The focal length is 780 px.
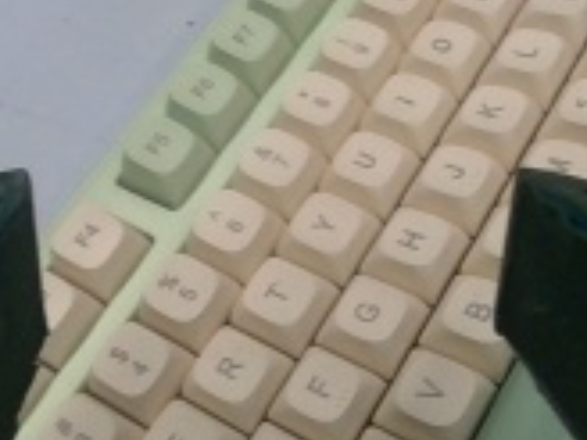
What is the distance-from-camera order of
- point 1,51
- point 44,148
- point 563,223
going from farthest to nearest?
point 1,51
point 44,148
point 563,223

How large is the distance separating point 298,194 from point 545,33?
0.070 meters

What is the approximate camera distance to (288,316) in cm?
16.1

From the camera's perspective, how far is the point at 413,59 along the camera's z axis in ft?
0.634

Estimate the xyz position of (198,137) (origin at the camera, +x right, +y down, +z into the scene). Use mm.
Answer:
(-24, -20, 191)

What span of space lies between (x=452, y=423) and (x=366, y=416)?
0.017 metres

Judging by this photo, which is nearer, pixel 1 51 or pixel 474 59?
pixel 474 59

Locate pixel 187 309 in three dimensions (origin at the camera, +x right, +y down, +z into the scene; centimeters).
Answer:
(-2.3, 1.9, 16.3)

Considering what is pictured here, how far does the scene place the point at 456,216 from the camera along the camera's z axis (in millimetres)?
170

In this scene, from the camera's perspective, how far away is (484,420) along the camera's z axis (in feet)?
0.484

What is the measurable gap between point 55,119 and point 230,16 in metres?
0.085

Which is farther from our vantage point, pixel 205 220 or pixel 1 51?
pixel 1 51

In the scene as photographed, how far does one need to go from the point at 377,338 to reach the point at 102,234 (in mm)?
67

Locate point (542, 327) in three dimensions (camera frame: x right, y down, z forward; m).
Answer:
(0.032, 0.014, 0.102)

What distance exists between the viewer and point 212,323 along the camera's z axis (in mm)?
164

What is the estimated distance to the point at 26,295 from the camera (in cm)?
9.7

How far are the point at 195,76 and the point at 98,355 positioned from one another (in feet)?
0.247

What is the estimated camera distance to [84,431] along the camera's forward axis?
0.151 m

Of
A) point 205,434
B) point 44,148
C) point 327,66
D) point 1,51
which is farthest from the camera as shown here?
point 1,51

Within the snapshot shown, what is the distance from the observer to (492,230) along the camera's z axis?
16.5 centimetres

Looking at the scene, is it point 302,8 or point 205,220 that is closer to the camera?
point 205,220

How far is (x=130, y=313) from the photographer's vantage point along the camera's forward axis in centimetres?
17.0
